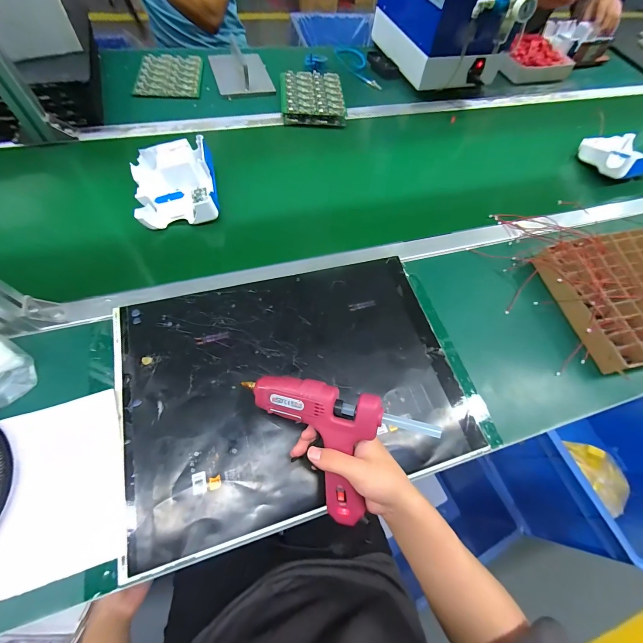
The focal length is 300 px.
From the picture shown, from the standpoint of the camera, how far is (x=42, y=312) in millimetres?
452

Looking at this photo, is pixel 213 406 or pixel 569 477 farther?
pixel 569 477

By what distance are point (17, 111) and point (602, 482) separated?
1400mm

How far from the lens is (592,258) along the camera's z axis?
1.866 ft

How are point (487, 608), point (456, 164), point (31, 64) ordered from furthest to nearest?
1. point (456, 164)
2. point (31, 64)
3. point (487, 608)

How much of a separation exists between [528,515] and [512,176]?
95.1 cm

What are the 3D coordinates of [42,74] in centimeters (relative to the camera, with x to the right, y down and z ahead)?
(-52.0, -46.0, 56.4)

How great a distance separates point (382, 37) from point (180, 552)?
124.4 centimetres

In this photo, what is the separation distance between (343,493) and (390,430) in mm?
137

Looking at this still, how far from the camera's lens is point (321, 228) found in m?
1.20

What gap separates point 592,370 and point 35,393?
0.85 m

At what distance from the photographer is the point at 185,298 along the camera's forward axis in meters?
0.49

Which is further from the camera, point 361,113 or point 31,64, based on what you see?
point 361,113

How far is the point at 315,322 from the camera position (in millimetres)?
502

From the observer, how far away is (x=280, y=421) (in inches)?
17.04

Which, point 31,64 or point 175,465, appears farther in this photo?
point 31,64

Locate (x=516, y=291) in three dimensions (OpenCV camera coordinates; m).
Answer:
(0.367, -0.056, 0.571)

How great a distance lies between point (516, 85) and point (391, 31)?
1.392 ft

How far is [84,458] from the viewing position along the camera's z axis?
56.6 cm

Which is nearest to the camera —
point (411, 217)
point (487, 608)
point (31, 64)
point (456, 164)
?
point (487, 608)

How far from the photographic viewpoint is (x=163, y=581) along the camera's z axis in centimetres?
52.4

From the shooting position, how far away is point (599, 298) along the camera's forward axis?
1.742 ft

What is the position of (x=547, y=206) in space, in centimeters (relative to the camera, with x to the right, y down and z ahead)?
(65.6, -33.4, 88.0)
